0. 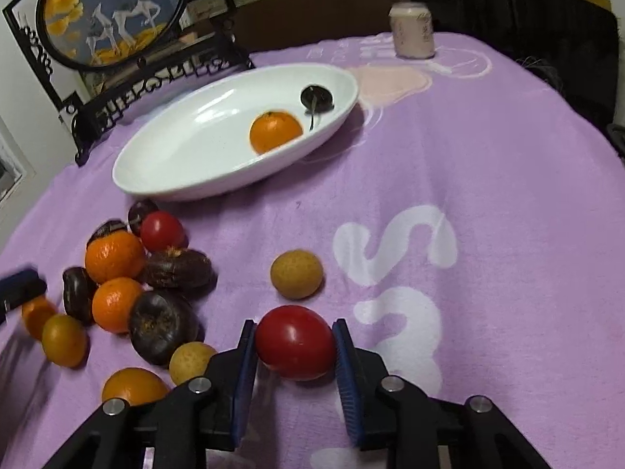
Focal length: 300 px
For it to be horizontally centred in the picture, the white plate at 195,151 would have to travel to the right.
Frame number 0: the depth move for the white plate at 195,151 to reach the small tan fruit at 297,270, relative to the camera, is closer
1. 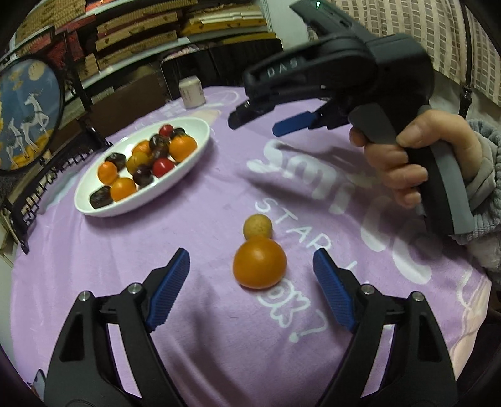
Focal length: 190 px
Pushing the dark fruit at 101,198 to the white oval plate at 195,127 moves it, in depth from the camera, farther
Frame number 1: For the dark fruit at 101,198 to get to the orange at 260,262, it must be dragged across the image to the right.
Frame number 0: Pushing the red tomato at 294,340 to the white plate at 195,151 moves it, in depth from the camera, farther
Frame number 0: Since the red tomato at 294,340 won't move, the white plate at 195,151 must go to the right in the image to meet it.
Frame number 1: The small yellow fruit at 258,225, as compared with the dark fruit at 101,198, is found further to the right in the image.
